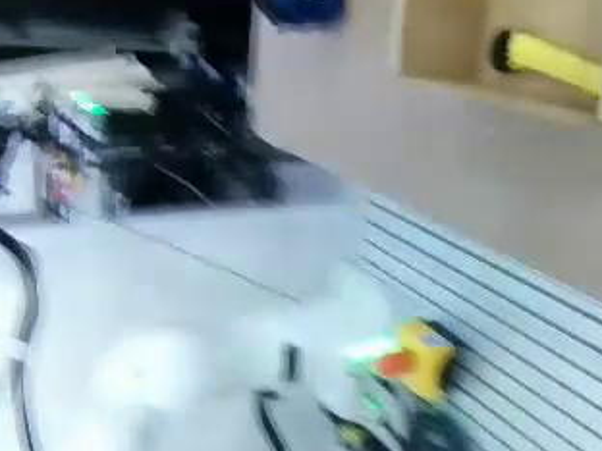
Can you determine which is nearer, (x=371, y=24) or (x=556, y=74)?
(x=556, y=74)

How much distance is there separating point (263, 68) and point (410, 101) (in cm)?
35.8

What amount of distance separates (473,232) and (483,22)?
0.193 m

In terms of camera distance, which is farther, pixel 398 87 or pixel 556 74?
pixel 398 87

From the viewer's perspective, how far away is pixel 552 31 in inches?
20.43

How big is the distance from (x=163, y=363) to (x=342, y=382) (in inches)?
11.01

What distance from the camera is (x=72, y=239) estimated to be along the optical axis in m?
1.847

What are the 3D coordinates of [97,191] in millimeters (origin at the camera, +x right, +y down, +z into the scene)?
(-896, -158, 2986)

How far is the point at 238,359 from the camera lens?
35.06 inches

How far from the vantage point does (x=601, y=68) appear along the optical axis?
18.66 inches

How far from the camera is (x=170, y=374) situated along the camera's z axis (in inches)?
31.49

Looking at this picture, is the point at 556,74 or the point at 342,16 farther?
the point at 342,16

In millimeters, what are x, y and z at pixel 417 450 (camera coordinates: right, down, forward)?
(159, 313, 928)

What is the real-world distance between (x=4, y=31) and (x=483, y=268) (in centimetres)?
150.1

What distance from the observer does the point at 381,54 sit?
2.428 ft

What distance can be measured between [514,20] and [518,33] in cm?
2.8

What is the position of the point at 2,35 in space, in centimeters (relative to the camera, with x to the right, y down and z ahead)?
(-81.7, -52.3, 174.4)

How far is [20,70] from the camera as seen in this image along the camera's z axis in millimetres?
1808

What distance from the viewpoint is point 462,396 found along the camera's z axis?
0.866m

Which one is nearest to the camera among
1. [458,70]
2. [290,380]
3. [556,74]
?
[556,74]

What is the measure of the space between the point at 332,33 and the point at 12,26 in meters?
1.275

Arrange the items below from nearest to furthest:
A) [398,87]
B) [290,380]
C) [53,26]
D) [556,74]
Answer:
1. [556,74]
2. [398,87]
3. [290,380]
4. [53,26]

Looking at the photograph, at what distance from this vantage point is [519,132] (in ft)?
1.847
